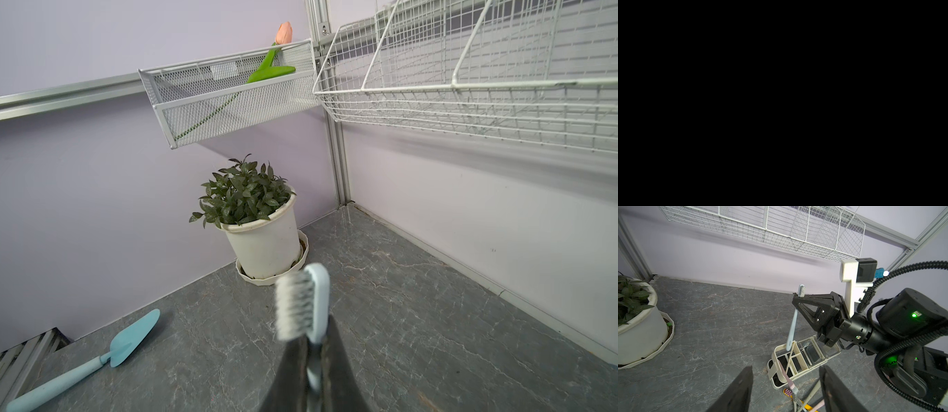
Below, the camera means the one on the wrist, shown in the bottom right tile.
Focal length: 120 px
Q: Quick one: gripper-relative move to the pink toothbrush at 786,375, all three components in cm? Reply in plain English.
A: Move 0.4 cm right, 16.1 cm down and 10.8 cm forward.
Q: Compute the lateral displacement of the small cream-white oblong toothbrush holder at 774,354 from the center of the fingertips. [cm] Reply in plain English.
A: 2.5 cm left, approximately.
Q: Would the small cream-white oblong toothbrush holder at 774,354 remain out ahead of the end effector after it moves 30 cm forward?
A: no
